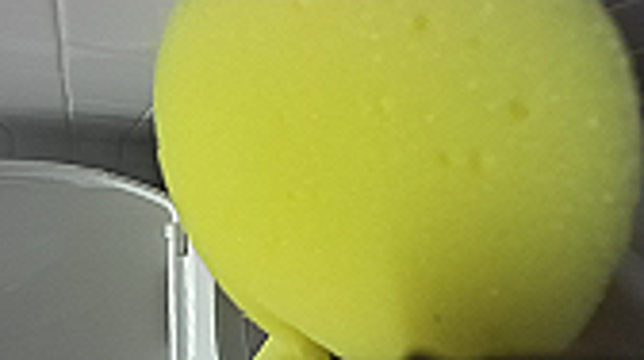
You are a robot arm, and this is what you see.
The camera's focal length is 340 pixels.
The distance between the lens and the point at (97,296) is 401 mm.
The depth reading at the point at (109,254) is 412 mm.
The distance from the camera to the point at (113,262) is 412 mm.
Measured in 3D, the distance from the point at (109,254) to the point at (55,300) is 72 mm.
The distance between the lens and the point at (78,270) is 398 mm.
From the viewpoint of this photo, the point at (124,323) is 407 mm away.
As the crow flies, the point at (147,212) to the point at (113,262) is 71 mm.
